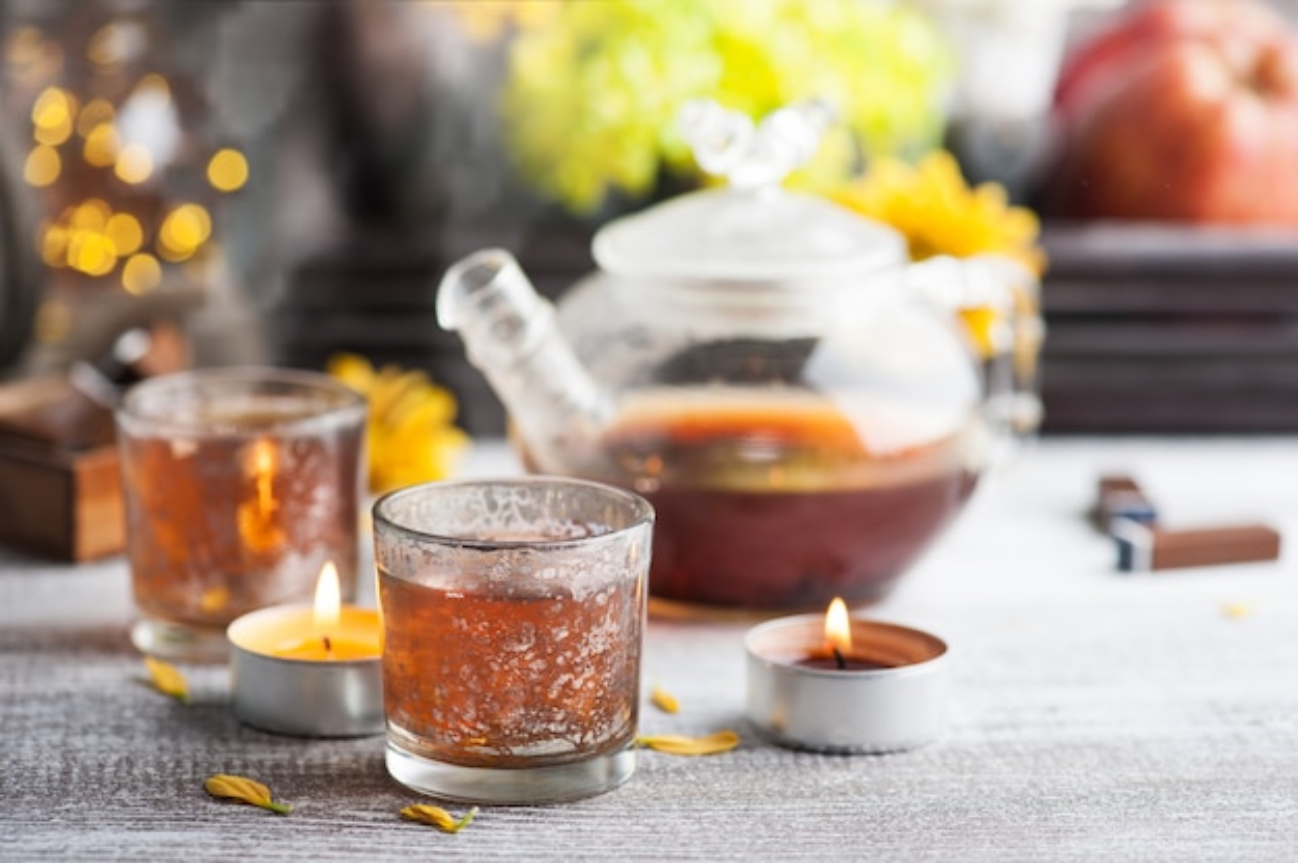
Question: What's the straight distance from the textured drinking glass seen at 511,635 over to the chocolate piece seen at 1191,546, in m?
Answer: The distance is about 0.25 meters.

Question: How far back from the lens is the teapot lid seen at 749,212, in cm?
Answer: About 72 centimeters from the camera.

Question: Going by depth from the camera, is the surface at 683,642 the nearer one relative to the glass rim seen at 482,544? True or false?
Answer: False

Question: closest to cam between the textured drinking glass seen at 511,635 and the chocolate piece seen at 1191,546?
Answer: That's the textured drinking glass.

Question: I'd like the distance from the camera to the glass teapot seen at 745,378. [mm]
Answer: Looks like 711 millimeters.

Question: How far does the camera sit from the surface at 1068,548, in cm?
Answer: Around 79 centimeters.

